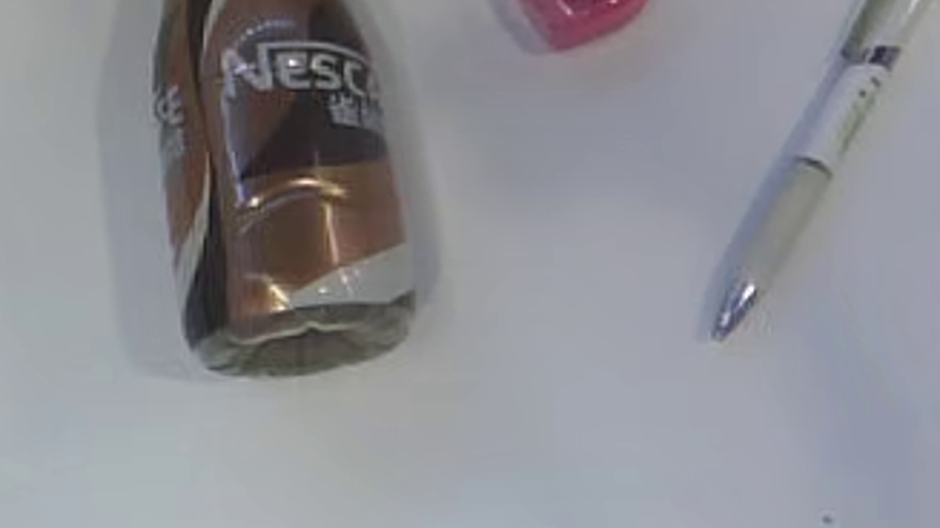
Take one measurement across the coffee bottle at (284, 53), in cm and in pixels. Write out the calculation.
Physical span ≈ 5.2 cm
Endpoints: (160, 75), (366, 40)
Span in the image = √((366 − 160)² + (75 − 40)²) = 209 px
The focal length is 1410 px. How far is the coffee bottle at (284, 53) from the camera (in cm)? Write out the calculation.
Depth = focal length × physical span / span in the image = 1410 × 5.2 / 209 = 35.1 cm
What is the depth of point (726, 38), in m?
0.399
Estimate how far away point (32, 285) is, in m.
0.384
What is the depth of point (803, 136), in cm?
39.3
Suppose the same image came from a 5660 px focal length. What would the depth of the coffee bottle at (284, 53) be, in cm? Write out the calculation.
Depth = focal length × physical span / span in the image = 5660 × 5.2 / 209 = 140.8 cm
